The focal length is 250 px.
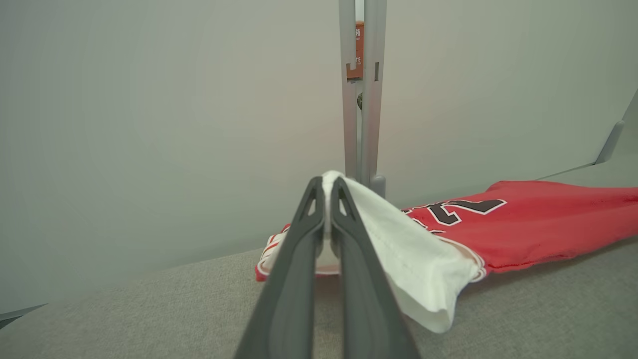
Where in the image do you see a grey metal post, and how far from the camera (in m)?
[371,106], 0.513 m

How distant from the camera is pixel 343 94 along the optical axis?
494mm

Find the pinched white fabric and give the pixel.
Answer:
(414,259)

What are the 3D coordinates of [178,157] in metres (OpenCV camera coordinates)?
(-0.276, -0.025, 0.477)

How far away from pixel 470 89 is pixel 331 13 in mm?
351

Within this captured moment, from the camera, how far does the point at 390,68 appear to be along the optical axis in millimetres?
477

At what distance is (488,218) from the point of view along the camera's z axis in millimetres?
285

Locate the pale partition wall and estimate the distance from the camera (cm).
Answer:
[149,124], 43.6 cm

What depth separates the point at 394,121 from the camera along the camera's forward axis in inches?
21.12

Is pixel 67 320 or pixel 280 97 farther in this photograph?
pixel 280 97

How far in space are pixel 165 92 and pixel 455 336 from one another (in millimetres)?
510

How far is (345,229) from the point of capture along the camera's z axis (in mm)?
78

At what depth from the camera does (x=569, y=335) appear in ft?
0.546

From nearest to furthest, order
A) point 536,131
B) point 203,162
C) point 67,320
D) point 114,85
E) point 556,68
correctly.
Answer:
1. point 67,320
2. point 114,85
3. point 203,162
4. point 556,68
5. point 536,131

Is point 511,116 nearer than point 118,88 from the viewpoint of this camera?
No

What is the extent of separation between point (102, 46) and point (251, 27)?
0.232 m

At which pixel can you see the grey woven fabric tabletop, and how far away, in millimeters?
(149, 308), 221 millimeters

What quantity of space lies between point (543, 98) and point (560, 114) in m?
0.104

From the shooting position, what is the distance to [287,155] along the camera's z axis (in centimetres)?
53.0

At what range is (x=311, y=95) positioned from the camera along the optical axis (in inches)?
18.89

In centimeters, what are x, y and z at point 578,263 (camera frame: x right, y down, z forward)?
(24.9, 8.9, 22.0)
